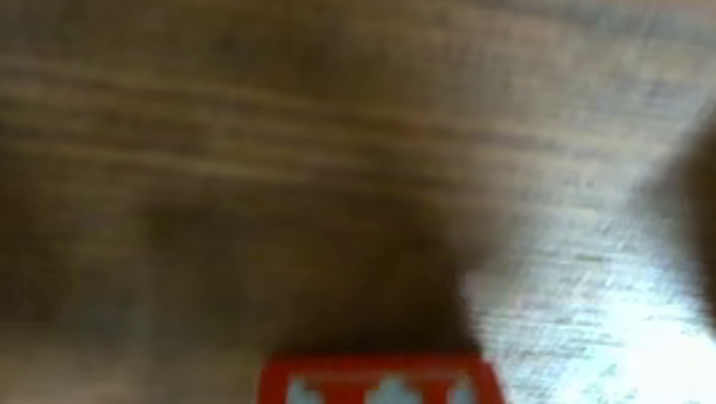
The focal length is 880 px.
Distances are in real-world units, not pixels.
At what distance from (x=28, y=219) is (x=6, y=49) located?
0.79 inches

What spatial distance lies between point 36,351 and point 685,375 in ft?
0.280

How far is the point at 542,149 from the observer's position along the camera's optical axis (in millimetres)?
103

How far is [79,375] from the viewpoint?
113 millimetres

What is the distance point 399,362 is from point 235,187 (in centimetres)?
3.0

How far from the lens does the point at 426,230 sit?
0.107 m

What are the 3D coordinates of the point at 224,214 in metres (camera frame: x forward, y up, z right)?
(0.105, -0.002, -0.016)

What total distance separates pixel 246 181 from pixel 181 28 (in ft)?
0.062

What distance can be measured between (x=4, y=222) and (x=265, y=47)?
0.122 feet

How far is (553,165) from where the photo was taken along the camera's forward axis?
104 mm

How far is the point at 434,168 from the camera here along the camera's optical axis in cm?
10.4

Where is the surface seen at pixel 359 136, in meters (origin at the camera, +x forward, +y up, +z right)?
(0.102, 0.008, 0.000)

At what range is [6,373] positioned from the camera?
0.370 ft

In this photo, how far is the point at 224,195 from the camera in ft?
0.342

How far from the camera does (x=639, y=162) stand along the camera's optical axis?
0.343ft

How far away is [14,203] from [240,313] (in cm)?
2.9

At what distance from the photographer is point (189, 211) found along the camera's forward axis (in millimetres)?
105

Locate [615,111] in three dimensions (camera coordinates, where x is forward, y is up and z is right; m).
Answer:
(0.102, 0.011, 0.030)
